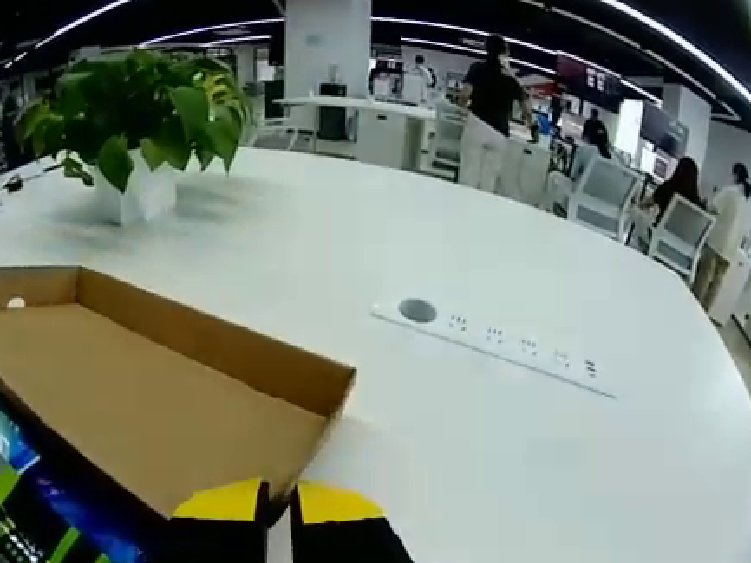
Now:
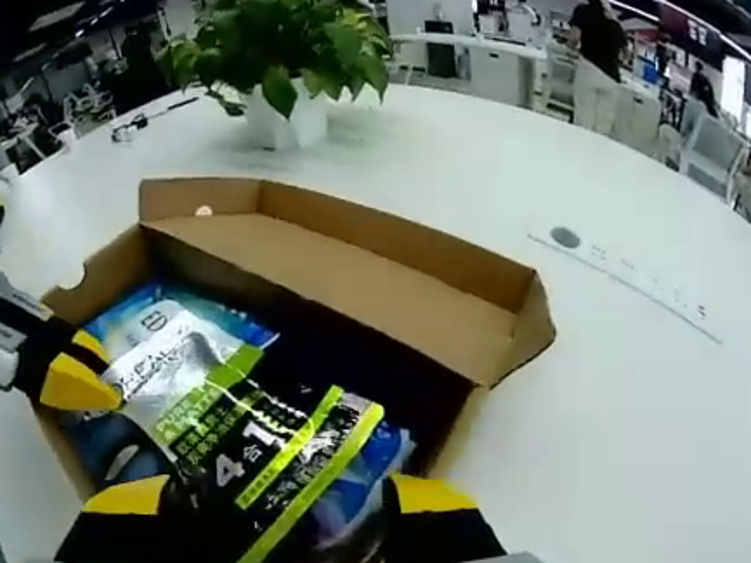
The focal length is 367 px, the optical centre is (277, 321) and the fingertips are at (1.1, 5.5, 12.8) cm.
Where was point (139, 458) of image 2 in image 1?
out of view
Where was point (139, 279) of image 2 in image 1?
out of view
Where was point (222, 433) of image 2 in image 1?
out of view
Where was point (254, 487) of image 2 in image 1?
out of view
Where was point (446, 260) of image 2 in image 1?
[255, 362]
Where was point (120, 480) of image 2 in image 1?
out of view
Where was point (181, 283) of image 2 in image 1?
out of view
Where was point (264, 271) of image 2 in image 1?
[24, 386]
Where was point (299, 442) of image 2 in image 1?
out of view
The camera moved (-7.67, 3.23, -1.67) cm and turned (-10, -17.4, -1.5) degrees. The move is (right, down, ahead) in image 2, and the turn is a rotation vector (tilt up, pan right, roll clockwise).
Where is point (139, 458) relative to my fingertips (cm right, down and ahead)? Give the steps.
Match in image 1: out of view, so can't triangulate
Depth: about 16.8 cm
Right of the camera: about -7.0 cm
Down from the camera: about 7.0 cm
Offset = (right, down, depth) - fingertips = (-7.0, 7.0, 16.8) - (1.1, 5.5, 12.8) = (-8.1, 1.5, 4.0) cm
Between the fingers? no
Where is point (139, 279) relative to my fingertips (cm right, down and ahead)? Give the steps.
Match in image 1: out of view, so can't triangulate
Depth: about 31.6 cm
Right of the camera: about -12.6 cm
Down from the camera: about -3.8 cm
Offset = (right, down, depth) - fingertips = (-12.6, -3.8, 31.6) - (1.1, 5.5, 12.8) = (-13.7, -9.3, 18.8) cm
Between the fingers? no
